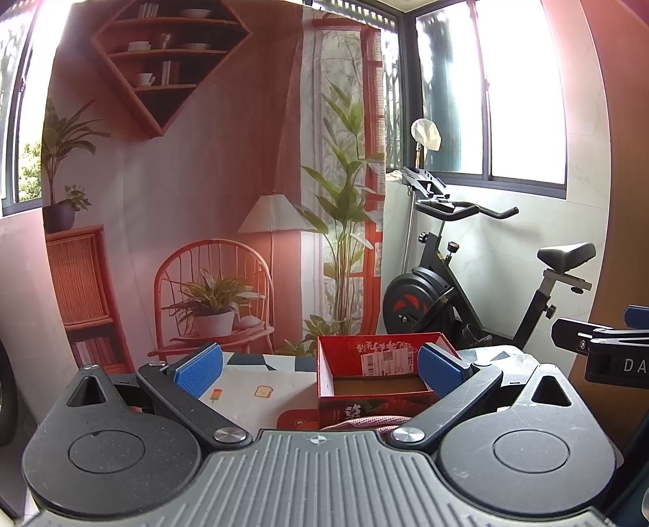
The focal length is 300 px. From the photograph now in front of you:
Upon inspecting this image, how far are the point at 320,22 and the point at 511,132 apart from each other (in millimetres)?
1111

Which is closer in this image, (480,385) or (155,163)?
(480,385)

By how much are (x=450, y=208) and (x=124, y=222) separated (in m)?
1.18

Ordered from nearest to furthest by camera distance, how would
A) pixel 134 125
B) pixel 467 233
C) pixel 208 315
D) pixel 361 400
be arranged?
pixel 361 400
pixel 134 125
pixel 208 315
pixel 467 233

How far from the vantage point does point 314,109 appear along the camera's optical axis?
96.1 centimetres

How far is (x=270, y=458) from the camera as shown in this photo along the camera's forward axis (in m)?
0.05

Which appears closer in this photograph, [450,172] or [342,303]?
[342,303]

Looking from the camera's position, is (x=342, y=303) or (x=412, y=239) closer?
(x=342, y=303)

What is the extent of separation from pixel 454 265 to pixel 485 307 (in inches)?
11.66

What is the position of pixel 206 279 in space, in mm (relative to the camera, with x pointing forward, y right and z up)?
(931, -361, -19)

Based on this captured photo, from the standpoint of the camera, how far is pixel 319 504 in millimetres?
41

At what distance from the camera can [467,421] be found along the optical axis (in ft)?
0.20

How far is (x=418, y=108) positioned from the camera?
5.586ft

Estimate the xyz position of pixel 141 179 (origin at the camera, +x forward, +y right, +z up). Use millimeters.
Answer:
(747, -518, 277)

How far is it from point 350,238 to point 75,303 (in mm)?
1013

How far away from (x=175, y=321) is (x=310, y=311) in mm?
509

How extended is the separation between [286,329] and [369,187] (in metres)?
0.64

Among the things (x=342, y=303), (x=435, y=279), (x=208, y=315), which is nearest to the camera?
(x=208, y=315)

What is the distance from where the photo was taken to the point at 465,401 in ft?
0.23

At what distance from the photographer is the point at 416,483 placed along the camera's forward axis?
44 millimetres

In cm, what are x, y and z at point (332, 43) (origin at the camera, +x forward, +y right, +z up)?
(91.6, 5.2, 88.2)

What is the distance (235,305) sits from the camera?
1006mm

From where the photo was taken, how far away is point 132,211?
0.76 metres
